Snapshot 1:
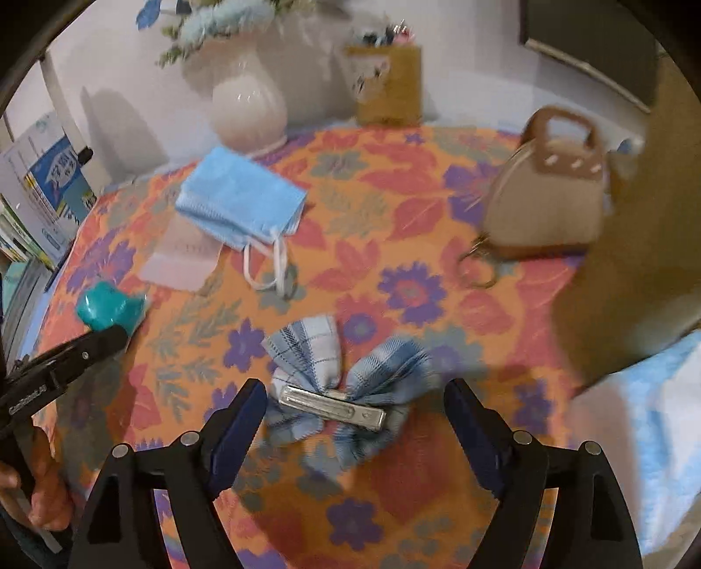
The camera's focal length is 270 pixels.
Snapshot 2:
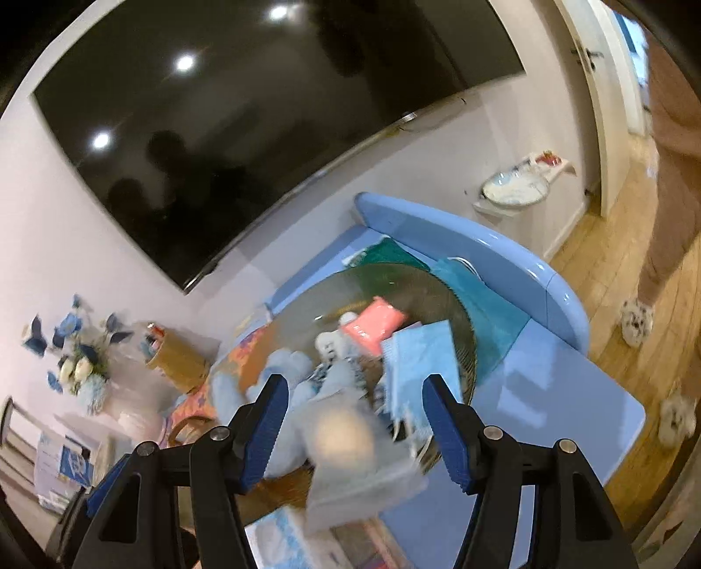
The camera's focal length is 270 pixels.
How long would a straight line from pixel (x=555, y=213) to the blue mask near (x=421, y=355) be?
Around 124.0 cm.
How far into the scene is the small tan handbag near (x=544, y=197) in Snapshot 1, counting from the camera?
Around 12.3 cm.
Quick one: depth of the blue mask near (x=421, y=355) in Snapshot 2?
Around 21.3 cm.
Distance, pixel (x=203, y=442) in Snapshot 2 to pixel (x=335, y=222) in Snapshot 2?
Around 52.6 cm.
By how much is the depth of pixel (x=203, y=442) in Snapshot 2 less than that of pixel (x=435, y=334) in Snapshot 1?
7.3 cm.
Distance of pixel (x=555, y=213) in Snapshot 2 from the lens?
Around 93.6 cm.
